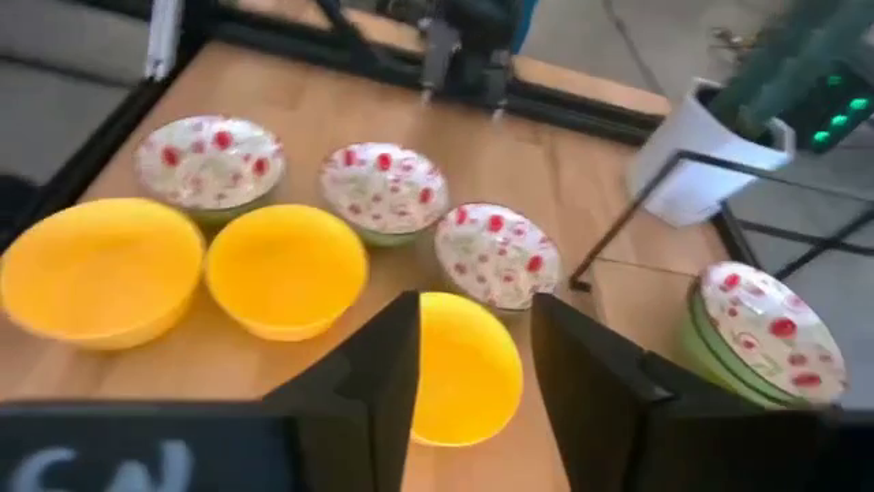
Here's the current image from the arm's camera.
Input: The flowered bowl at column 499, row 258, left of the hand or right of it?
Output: right
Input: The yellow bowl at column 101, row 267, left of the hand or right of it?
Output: left
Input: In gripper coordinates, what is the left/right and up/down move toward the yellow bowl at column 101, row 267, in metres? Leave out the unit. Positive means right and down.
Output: (-0.288, 0.091)
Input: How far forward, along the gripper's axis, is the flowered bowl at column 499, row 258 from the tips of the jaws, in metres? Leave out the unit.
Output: 0.331
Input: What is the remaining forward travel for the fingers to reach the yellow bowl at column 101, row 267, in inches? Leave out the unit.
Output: 9.2
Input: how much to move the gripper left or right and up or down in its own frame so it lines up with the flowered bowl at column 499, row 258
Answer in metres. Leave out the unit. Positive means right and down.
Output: (0.056, 0.123)
